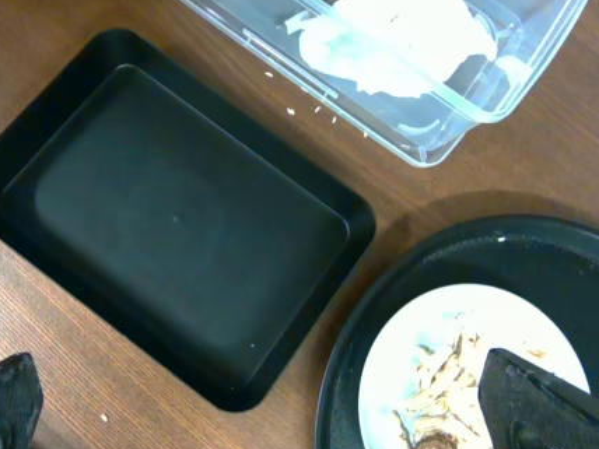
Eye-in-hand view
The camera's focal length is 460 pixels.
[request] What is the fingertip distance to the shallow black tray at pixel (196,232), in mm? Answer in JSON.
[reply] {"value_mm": 285}
